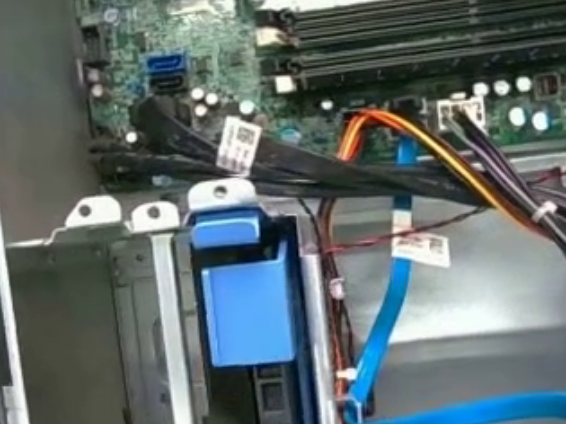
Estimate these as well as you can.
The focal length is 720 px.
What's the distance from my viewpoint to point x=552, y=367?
33.0 centimeters.
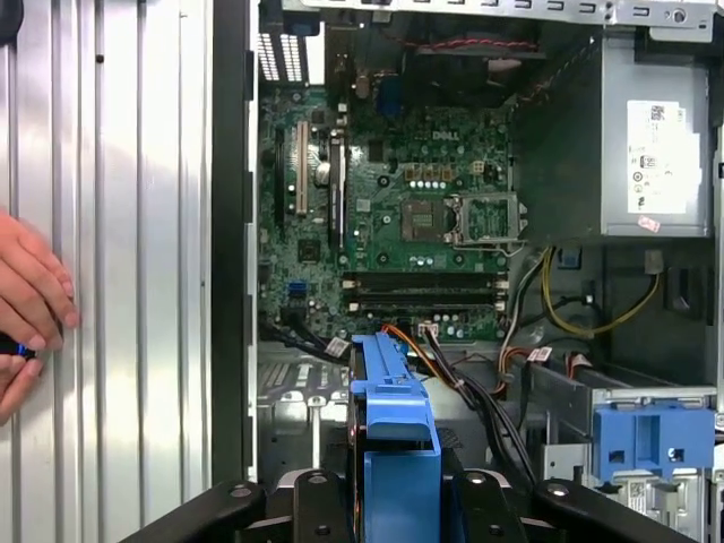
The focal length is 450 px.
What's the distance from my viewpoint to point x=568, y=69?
34.7 centimeters.
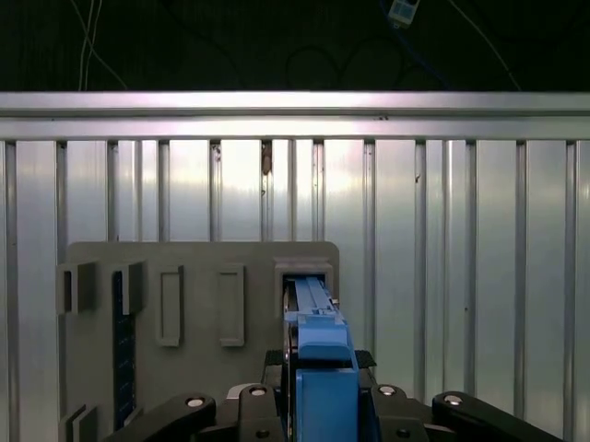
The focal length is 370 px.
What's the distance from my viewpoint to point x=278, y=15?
108.9 centimeters.
